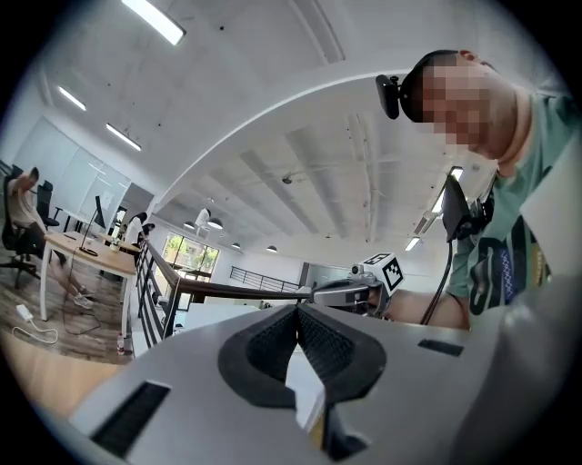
For this image, determine the depth of the surface at (167, 196). -> Estimated at 2.54 m.
For this image, determine the depth of the surface at (254, 246). -> Estimated at 8.14 m.
For this image, determine the depth of the surface at (346, 222). -> Estimated at 4.98 m.
